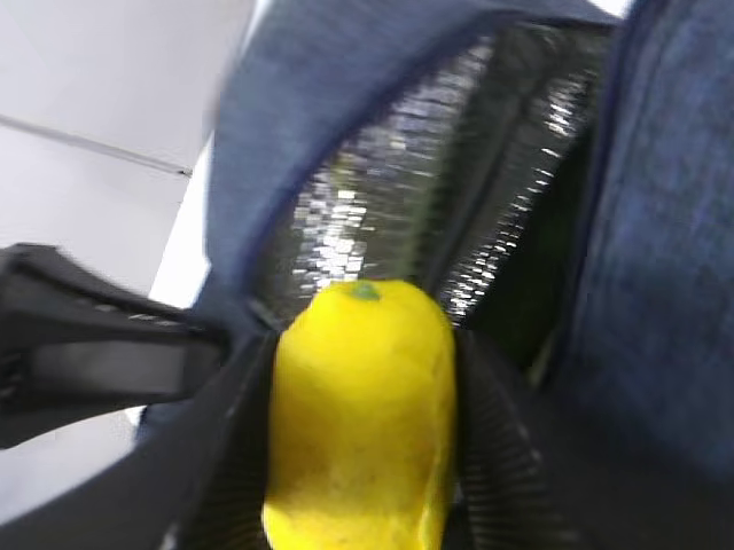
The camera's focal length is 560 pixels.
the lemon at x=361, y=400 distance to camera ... 0.099 metres.
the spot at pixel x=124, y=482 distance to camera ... 0.069 metres.
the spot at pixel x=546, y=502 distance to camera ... 0.067 metres.
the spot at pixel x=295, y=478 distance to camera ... 0.102 metres.
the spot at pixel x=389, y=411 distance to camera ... 0.099 metres.
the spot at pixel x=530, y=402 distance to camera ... 0.089 metres.
